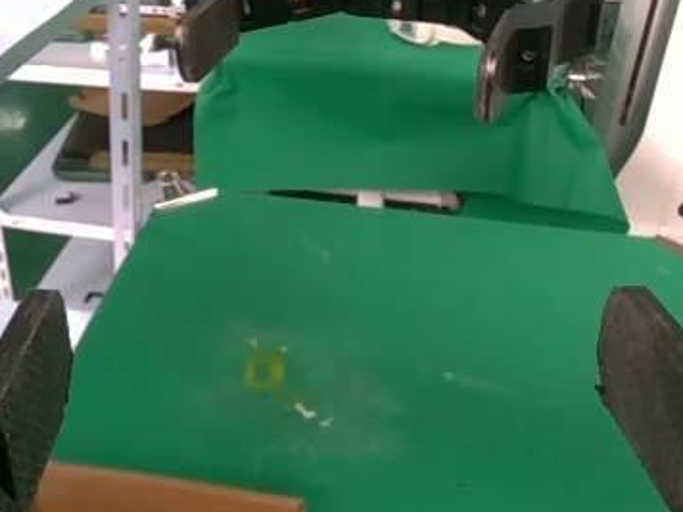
- distant one of the surface at (584, 426), the surface at (576, 135): surface at (576, 135)
- further back: the surface at (123, 286) or the surface at (440, 173): surface at (440, 173)
- the surface at (357, 173) z distance from camera (centimetres): 144
- depth to the surface at (254, 277) (centimetres): 80
